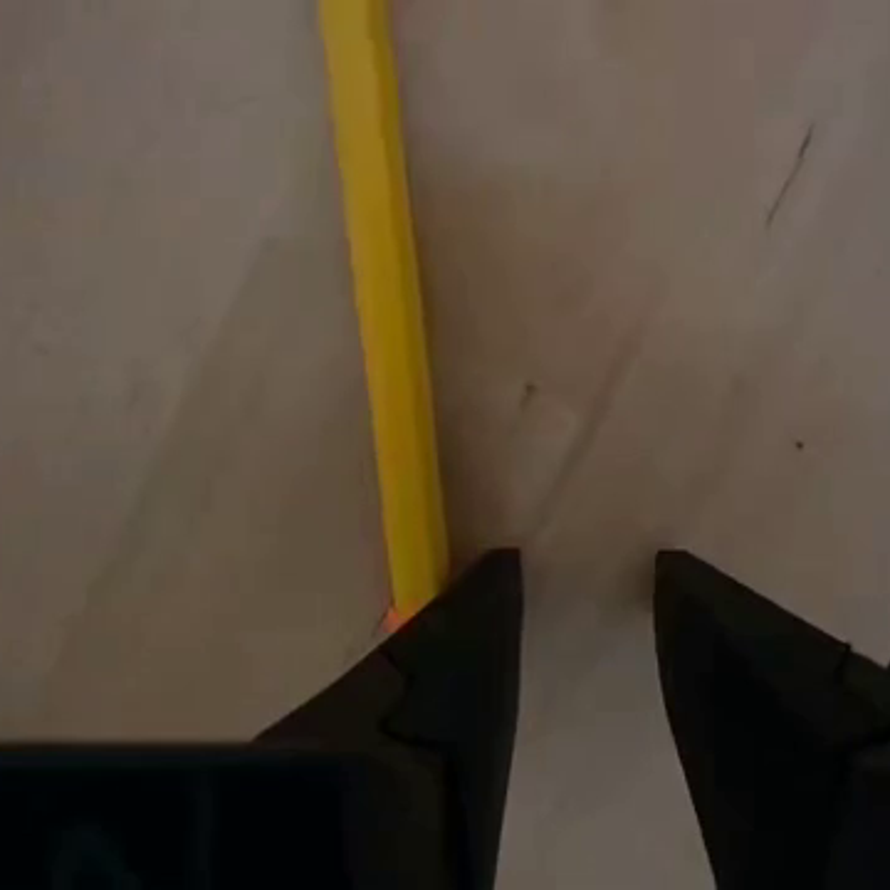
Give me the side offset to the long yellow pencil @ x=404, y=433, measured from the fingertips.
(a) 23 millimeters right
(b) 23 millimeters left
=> (b) 23 millimeters left
